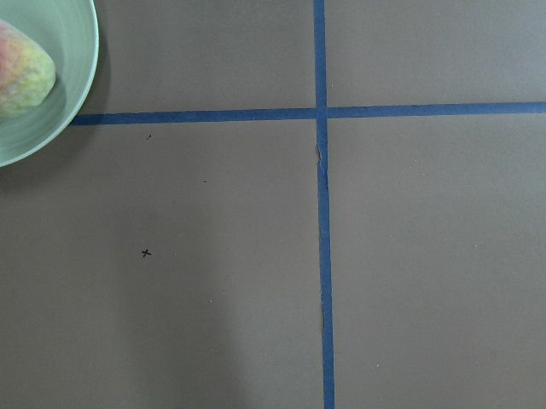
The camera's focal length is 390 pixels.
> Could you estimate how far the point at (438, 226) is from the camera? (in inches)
It's 14.7 inches away.
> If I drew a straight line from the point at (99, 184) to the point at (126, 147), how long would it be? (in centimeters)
4.2 centimeters or so.
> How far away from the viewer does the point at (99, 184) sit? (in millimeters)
363 millimeters or so.
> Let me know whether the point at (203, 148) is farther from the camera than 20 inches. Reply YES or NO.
NO
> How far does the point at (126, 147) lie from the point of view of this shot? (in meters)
It's 0.363 meters away.
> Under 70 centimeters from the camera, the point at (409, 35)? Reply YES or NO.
YES
